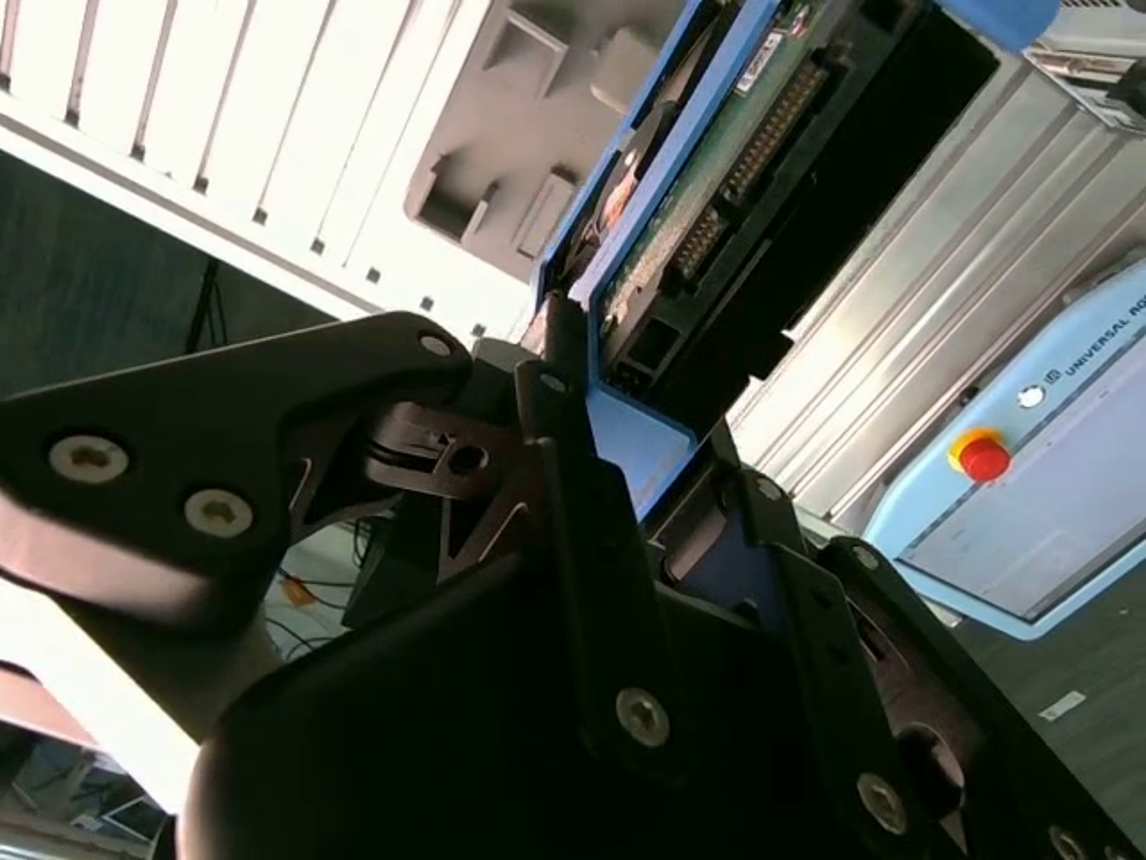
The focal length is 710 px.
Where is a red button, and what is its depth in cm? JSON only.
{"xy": [985, 461], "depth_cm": 46.9}
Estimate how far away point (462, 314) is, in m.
0.491
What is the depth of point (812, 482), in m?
0.556
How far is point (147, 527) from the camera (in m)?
0.066
